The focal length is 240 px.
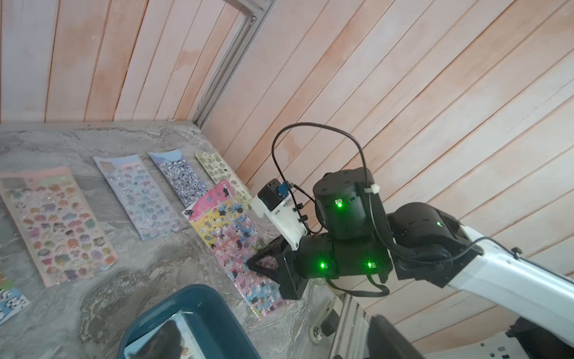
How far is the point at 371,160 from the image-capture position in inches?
26.35

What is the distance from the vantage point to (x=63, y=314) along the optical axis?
0.296 metres

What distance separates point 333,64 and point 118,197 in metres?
0.576

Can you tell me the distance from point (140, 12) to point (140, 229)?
391mm

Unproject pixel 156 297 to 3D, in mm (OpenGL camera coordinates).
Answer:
(-216, -182, -383)

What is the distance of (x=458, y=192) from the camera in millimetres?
610

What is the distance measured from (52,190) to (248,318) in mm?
401

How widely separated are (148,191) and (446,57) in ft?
2.312

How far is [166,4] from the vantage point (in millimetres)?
500

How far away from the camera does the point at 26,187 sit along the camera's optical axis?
356 millimetres

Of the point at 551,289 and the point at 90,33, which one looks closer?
the point at 551,289

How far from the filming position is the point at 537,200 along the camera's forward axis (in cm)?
55.8

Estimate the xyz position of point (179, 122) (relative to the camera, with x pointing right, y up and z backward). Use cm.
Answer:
(-32.5, 15.8, -72.3)

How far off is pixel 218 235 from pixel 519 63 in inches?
26.41

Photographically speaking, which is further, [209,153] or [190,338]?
[209,153]

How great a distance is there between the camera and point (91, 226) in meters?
0.380

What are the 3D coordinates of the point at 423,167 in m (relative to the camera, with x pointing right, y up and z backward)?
(0.338, 0.027, -0.628)

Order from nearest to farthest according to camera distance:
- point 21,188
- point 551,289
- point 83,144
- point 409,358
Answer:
point 409,358 < point 551,289 < point 21,188 < point 83,144

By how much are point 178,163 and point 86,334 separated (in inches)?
15.02

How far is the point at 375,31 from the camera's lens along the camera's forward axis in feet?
1.993

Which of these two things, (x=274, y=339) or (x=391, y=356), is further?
(x=274, y=339)

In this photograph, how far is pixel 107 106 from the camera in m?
0.545

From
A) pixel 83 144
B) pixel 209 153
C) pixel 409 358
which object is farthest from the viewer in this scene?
pixel 209 153
